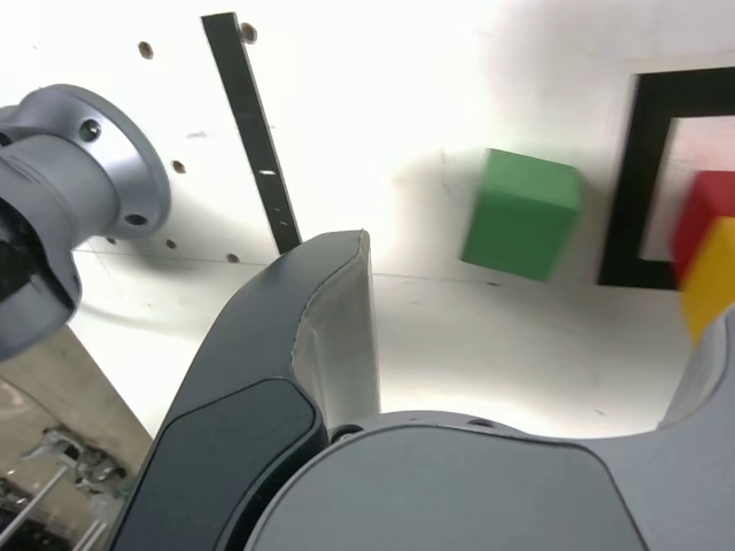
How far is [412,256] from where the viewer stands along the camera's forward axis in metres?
0.264

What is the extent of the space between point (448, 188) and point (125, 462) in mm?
3493

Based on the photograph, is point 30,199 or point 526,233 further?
point 30,199

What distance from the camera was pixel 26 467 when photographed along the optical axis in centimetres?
351.2

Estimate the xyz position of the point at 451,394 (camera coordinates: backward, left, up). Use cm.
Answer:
(-33.3, -6.5, -8.8)

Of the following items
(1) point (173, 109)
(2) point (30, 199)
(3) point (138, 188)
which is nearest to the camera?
(2) point (30, 199)

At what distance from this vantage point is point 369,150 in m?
0.231

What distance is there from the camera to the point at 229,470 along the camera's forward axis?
0.206 ft

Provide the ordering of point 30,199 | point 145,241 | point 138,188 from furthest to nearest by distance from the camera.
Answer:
point 145,241
point 138,188
point 30,199

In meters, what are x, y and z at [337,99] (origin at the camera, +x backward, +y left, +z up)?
(-0.219, 0.013, 0.087)

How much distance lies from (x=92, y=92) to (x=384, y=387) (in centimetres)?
27.8

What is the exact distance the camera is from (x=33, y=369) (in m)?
2.582

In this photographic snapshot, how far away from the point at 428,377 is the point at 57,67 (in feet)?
1.007

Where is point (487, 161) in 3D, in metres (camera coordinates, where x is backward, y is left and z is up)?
(-0.200, -0.055, 0.051)

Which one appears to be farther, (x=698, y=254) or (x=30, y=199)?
(x=30, y=199)

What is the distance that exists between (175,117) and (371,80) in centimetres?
12.1

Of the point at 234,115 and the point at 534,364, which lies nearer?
the point at 234,115

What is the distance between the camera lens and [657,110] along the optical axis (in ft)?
0.591

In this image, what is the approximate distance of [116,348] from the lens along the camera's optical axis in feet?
1.488

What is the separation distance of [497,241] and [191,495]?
0.533 ft

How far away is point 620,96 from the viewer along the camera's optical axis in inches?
7.13

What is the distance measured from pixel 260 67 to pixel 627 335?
9.66 inches

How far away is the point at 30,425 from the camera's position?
124.19 inches
